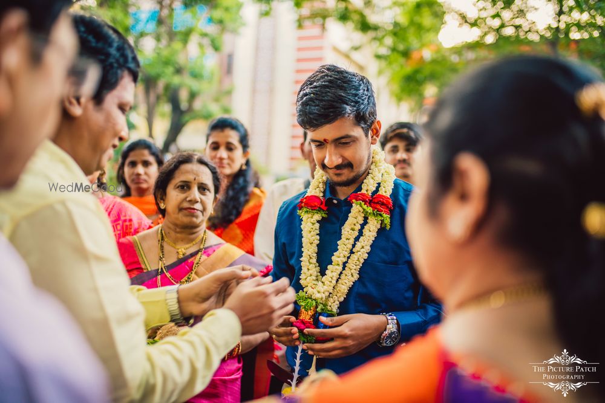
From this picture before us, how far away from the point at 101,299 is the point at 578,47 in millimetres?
4455

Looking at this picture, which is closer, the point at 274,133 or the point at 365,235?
the point at 365,235

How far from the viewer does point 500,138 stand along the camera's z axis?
103 centimetres

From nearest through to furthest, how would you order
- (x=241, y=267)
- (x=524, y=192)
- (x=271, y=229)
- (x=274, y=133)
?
(x=524, y=192) → (x=241, y=267) → (x=271, y=229) → (x=274, y=133)

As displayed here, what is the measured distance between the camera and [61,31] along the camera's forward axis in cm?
115

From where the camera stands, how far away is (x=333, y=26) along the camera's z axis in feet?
59.5

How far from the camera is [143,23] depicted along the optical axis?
31.0ft

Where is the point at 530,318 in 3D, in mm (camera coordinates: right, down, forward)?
(505, 260, 1035)

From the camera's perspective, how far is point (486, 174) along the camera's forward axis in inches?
41.0

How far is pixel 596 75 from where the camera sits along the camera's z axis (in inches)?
46.6

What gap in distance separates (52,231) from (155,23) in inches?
376

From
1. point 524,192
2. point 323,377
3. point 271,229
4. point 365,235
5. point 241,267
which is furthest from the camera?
point 271,229

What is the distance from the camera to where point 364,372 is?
3.75ft

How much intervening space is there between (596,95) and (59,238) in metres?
1.37

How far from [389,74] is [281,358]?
11.8 metres

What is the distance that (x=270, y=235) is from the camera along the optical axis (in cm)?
458

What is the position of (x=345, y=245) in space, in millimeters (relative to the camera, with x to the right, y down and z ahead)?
(238, 247, 2609)

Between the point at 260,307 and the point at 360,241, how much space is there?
96 cm

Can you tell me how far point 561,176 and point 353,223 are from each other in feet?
5.47

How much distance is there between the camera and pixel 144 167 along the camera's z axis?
5109 millimetres

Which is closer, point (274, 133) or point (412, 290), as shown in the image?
point (412, 290)

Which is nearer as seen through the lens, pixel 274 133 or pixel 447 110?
pixel 447 110

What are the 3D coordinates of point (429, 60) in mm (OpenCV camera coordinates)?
(2704, -3020, 9961)
